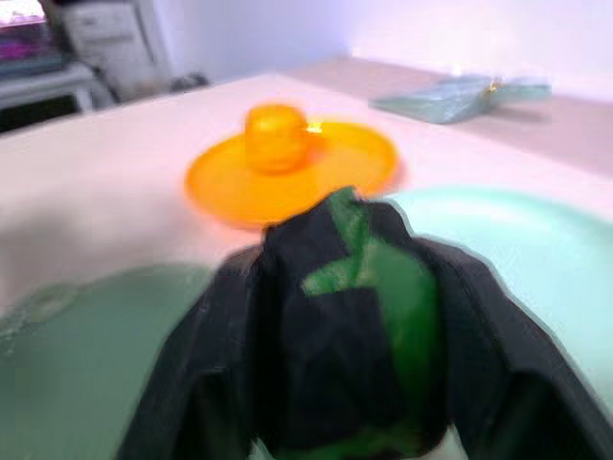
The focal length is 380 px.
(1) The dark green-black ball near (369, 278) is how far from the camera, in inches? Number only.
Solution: 2.7
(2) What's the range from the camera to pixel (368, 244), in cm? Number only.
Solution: 7.4
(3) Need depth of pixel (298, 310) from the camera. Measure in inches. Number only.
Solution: 2.6
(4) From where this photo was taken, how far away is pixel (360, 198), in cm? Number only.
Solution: 8.6
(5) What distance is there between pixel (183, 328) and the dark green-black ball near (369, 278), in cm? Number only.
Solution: 3.4
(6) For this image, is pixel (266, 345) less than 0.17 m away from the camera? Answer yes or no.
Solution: yes
